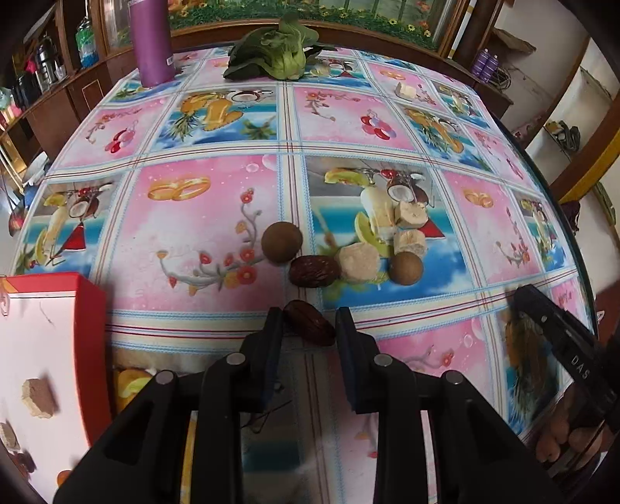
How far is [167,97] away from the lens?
22.2 cm

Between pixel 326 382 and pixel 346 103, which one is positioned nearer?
pixel 326 382

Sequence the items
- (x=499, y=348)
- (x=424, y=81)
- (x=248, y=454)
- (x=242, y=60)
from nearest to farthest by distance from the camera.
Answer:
(x=248, y=454)
(x=499, y=348)
(x=242, y=60)
(x=424, y=81)

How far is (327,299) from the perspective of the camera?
13.6 centimetres

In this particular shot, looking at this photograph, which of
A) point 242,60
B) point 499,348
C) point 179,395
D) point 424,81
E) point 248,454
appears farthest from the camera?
point 424,81

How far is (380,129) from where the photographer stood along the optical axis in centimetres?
22.6

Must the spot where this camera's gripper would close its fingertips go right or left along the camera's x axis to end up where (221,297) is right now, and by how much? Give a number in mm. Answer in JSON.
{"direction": "left", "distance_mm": 49}

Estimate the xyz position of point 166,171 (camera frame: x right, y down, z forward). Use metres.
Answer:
(-0.117, -0.070, 0.165)

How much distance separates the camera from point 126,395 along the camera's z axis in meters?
0.090

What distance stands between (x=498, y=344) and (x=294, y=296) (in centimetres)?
16.5

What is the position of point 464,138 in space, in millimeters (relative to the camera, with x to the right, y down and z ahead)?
(236, -176, 269)

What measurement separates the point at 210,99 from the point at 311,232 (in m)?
0.216

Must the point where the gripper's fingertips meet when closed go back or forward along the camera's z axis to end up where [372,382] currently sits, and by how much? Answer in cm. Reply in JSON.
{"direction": "back", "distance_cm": 6.0}

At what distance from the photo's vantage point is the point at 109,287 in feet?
0.386

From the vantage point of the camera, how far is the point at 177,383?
6.4cm

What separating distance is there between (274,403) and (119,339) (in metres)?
0.101

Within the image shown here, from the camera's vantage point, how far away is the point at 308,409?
106 mm

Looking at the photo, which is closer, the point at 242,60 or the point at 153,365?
the point at 153,365

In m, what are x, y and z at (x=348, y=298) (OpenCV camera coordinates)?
(0.024, 0.025, 0.138)

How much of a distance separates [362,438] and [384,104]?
350mm

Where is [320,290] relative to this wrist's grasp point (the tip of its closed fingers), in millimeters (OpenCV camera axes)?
(8, -15, 8)

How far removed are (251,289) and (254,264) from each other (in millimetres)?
16

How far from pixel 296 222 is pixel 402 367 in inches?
4.42

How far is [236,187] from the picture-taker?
0.538 feet

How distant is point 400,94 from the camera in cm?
28.1

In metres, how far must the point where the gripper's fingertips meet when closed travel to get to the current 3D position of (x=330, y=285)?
0.024

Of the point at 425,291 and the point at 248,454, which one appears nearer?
the point at 248,454
